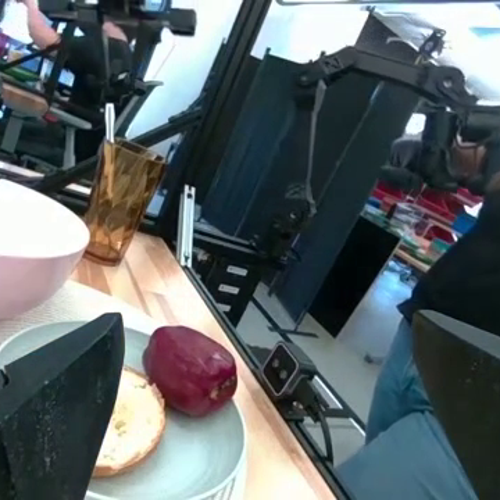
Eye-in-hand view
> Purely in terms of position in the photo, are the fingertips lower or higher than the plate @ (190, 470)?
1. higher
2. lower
1.
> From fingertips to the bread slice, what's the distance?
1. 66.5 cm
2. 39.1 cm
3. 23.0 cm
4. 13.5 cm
3.
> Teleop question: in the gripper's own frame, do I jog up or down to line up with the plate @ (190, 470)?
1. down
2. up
1.
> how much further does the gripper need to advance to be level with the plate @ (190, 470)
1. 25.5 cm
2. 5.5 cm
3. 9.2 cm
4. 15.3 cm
4.
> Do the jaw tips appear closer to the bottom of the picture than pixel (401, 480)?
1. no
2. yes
1.
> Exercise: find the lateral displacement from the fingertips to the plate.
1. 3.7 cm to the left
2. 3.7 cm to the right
1.
